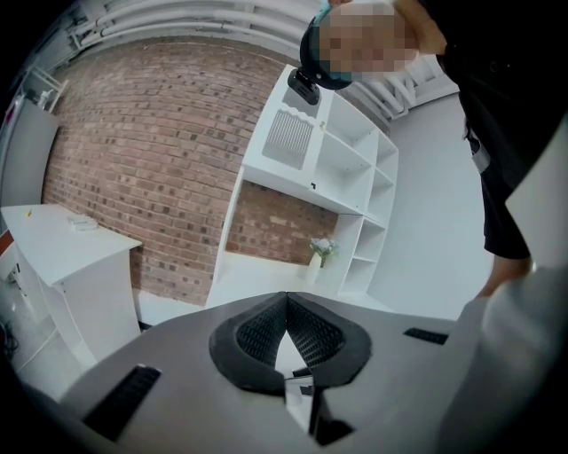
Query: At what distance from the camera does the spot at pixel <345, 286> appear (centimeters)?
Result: 89.6 centimeters
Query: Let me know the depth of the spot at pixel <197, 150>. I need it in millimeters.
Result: 657 millimeters
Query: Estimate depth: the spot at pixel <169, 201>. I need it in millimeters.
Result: 644 millimeters
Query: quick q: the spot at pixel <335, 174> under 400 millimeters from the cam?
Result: No
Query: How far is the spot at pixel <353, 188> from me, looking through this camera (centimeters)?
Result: 82.7 centimeters
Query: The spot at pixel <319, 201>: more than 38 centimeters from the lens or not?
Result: Yes
